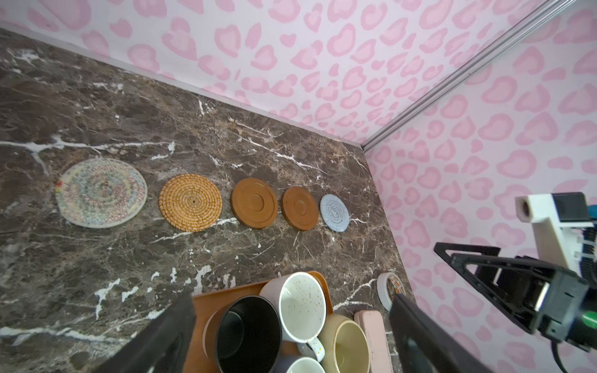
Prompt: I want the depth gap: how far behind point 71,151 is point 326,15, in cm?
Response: 13.0 centimeters

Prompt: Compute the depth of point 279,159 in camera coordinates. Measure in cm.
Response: 56.1 centimeters

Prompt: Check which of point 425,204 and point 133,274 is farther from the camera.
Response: point 425,204

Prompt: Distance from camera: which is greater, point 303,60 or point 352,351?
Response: point 303,60

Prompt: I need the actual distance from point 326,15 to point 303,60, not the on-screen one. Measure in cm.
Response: 10.1 centimeters

